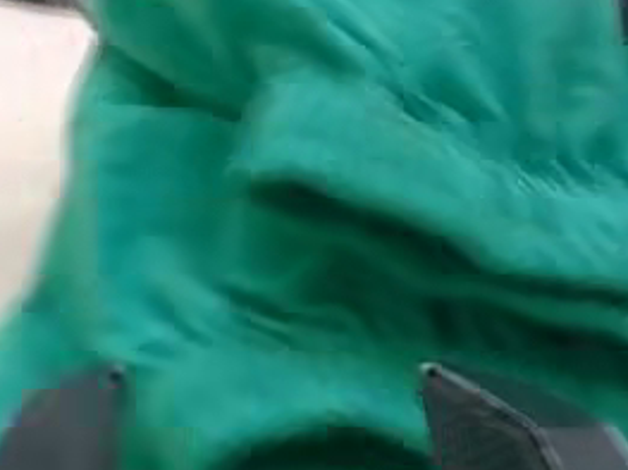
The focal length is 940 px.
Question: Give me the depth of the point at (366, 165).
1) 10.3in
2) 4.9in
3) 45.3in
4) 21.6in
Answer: 2)

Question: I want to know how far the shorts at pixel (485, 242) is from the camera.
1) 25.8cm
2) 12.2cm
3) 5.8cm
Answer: 2)

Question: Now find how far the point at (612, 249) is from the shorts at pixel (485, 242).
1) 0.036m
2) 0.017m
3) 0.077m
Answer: 2)

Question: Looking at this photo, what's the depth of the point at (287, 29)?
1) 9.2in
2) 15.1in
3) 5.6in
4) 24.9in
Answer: 3)

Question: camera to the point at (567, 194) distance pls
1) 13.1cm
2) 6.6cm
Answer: 1)

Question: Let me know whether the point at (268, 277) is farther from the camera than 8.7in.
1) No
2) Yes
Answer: 1)

